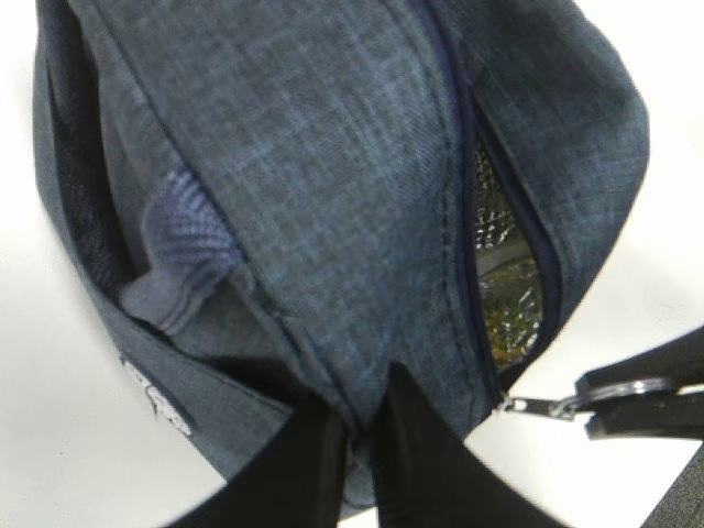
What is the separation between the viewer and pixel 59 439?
0.779 ft

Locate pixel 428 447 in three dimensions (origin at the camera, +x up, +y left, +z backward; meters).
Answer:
(-0.030, -0.012, -0.082)

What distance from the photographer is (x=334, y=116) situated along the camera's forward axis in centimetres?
10.2

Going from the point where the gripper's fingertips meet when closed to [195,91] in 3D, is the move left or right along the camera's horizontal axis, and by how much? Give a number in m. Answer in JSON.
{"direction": "left", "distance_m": 0.032}

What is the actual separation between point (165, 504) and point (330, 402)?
7.08 inches

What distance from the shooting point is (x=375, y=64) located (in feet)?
0.35

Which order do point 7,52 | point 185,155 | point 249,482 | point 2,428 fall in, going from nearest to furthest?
point 249,482, point 185,155, point 2,428, point 7,52

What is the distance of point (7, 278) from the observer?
0.867ft

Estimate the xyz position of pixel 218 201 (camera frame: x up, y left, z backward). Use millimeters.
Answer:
(8, 24, -97)

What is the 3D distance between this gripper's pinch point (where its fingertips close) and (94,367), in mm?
183

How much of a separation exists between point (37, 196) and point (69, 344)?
8.4 cm

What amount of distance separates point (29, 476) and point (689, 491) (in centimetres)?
31.9

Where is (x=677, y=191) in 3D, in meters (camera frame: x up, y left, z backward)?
(0.039, -0.232, -0.389)

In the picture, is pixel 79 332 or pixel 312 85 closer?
pixel 312 85

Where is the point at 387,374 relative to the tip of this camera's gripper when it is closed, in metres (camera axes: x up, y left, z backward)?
(0.010, -0.004, 0.013)

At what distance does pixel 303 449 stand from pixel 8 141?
0.29 m

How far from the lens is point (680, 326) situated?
1.098ft

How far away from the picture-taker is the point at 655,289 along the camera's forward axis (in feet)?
1.13

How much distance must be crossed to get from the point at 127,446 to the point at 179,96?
7.66 inches

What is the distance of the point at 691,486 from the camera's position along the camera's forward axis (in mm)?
287

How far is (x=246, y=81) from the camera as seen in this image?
101mm

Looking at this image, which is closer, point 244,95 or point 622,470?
point 244,95

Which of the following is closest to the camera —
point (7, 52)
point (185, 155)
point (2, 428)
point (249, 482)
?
point (249, 482)

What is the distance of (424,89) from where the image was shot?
0.357ft

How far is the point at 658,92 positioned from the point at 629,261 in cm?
17.3

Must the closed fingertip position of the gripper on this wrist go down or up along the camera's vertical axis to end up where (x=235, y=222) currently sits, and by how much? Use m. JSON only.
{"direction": "up", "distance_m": 0.039}

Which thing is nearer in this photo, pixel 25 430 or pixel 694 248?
pixel 25 430
